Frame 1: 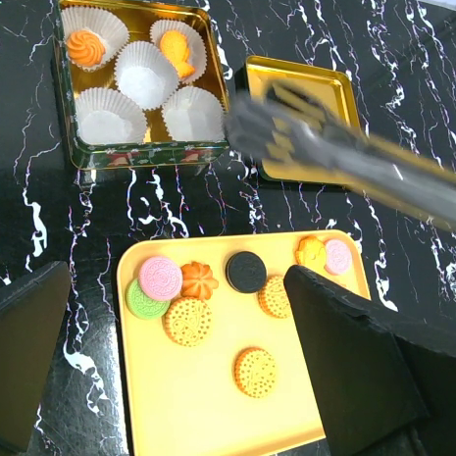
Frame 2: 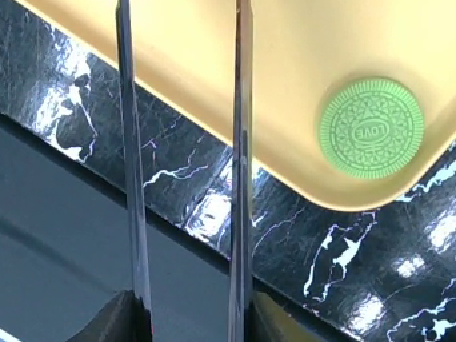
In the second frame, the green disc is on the right.
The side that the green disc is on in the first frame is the left.
